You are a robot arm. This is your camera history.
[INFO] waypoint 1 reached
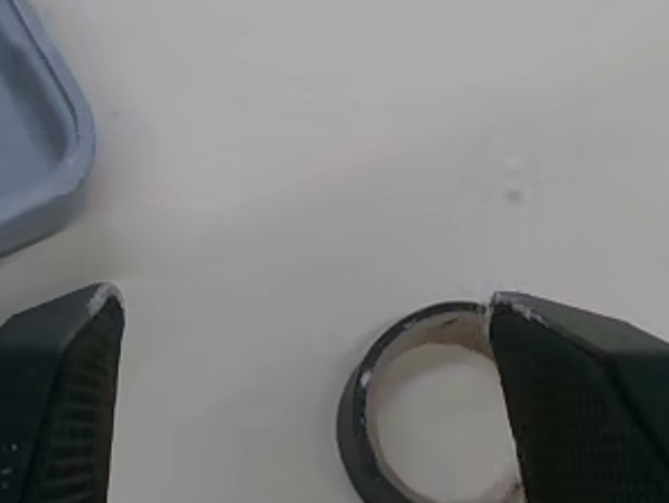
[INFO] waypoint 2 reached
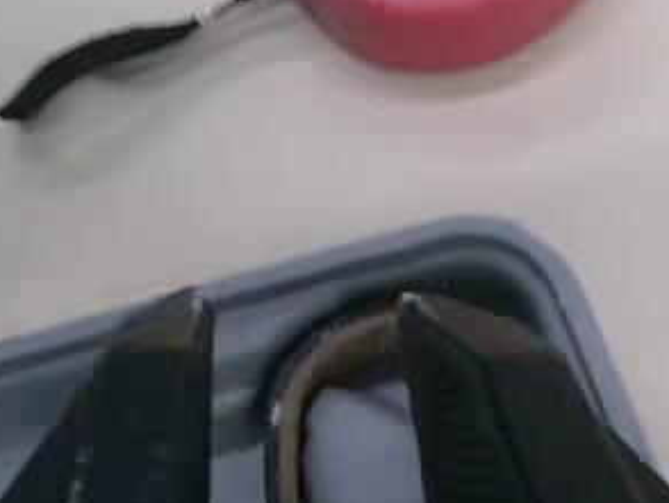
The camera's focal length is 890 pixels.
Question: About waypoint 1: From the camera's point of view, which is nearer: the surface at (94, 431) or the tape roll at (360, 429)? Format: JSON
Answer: {"value": "surface at (94, 431)"}

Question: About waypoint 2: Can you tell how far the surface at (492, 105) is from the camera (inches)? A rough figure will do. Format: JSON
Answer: {"value_in": 6}

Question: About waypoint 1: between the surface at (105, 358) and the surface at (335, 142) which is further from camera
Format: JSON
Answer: {"value": "surface at (335, 142)"}

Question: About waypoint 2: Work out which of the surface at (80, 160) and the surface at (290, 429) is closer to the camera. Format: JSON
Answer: {"value": "surface at (290, 429)"}

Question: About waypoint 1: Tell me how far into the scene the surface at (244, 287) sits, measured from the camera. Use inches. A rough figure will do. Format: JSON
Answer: {"value_in": 7}

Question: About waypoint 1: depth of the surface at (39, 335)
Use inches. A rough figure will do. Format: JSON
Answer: {"value_in": 3}

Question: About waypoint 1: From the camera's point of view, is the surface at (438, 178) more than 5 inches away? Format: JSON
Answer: {"value": true}

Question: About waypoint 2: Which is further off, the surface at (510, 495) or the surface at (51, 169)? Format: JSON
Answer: {"value": "surface at (51, 169)"}

